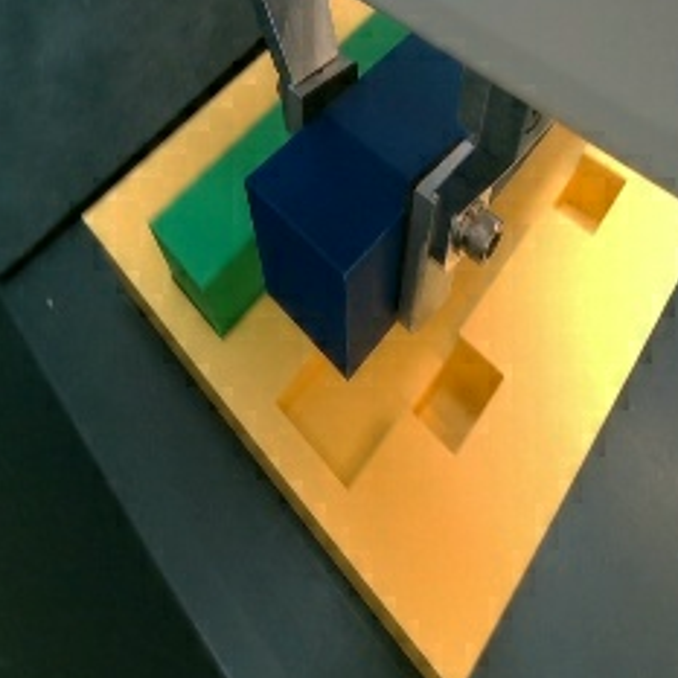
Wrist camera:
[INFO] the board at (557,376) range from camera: 176mm.
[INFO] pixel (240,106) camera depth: 254mm.
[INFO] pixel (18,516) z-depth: 168mm.
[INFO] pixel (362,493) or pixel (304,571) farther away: Pixel (304,571).
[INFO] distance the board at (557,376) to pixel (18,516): 208mm.
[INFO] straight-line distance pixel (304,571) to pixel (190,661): 54mm.
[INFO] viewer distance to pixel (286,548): 210mm.
